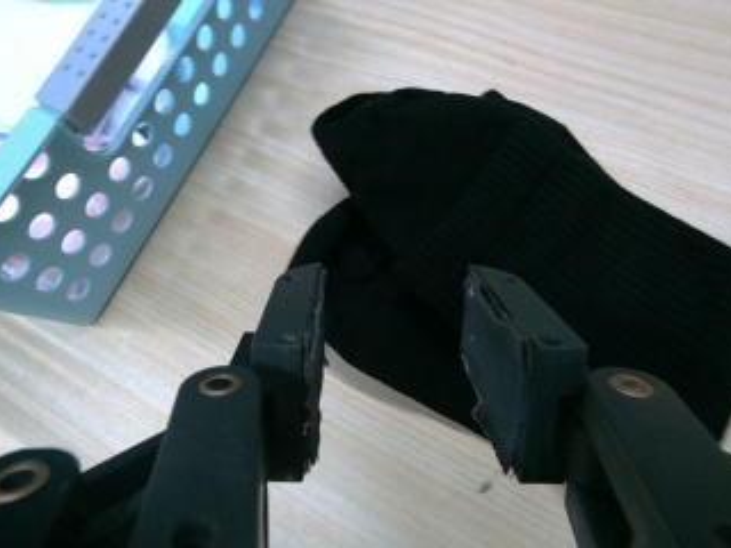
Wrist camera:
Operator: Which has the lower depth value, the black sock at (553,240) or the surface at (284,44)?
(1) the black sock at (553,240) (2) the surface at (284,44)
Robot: (1)
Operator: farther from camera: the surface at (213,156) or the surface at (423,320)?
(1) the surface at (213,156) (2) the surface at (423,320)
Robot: (1)
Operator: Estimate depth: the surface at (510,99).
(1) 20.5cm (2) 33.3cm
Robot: (1)
